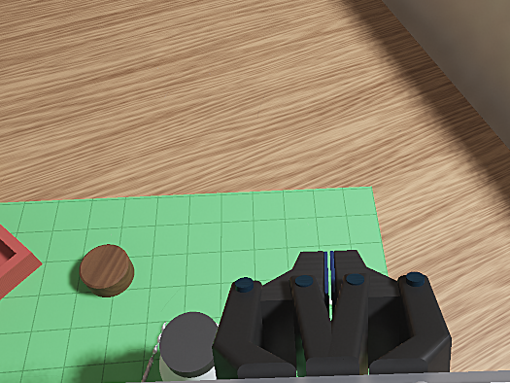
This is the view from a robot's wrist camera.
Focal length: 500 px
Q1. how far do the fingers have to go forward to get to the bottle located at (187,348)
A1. approximately 7.6 cm

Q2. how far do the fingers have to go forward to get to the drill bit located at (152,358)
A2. approximately 15.7 cm

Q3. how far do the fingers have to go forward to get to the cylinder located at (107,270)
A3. approximately 19.1 cm

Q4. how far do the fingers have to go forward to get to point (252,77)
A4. approximately 39.3 cm

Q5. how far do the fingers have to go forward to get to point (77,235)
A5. approximately 23.2 cm

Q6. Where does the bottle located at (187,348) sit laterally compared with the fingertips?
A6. left by 6.9 cm

